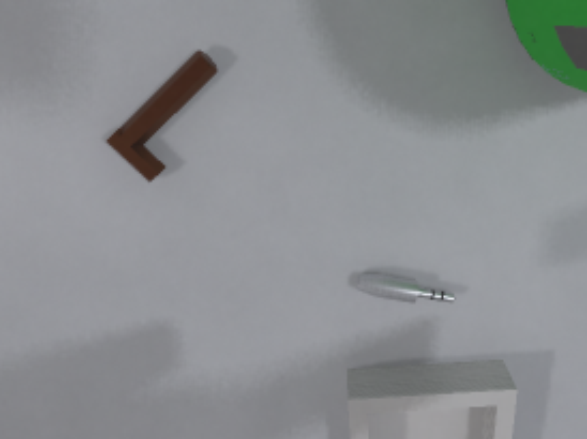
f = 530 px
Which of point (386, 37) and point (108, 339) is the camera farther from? Point (108, 339).
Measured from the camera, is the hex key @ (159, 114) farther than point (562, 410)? No.
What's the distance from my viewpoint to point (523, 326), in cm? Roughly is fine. About 18 cm.
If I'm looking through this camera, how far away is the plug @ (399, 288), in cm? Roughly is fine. About 17 cm.
